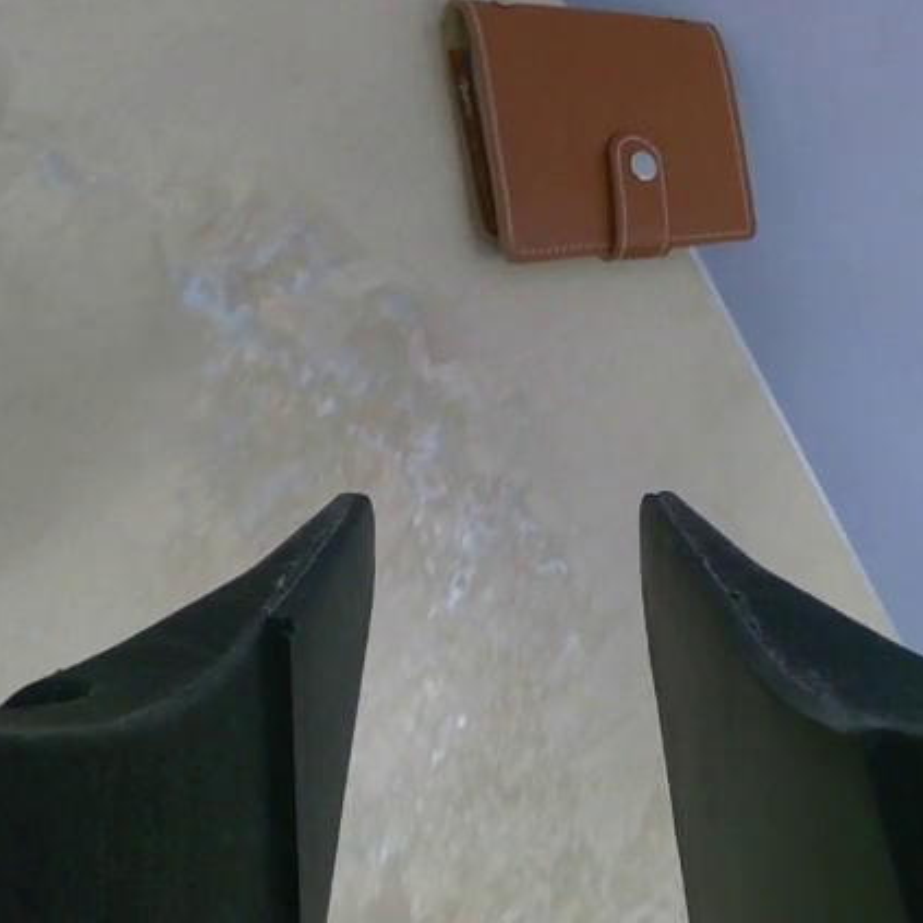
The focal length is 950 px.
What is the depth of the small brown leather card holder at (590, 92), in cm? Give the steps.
True size: about 7.8 cm
Edges: (580, 11), (619, 257)
Size in the image = sqrt((619 - 580)^2 + (257 - 11)^2) = 249 px
Distance = focal length * true size / size in the image = 950 * 7.8 / 249 = 29.8 cm
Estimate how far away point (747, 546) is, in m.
0.339
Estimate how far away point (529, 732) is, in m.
0.284
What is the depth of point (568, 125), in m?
0.291
